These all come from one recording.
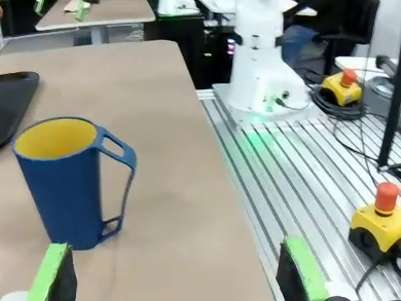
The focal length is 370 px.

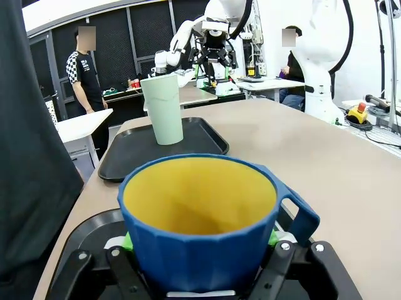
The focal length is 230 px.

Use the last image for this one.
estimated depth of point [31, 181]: 0.275 meters.
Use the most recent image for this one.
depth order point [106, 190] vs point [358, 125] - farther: Point [358, 125].
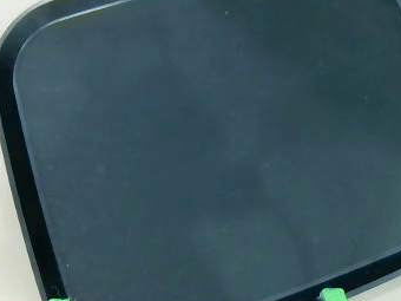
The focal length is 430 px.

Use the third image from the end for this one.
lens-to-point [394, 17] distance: 2.556 meters.
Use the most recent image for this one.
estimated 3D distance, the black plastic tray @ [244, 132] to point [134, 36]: 0.105 meters.
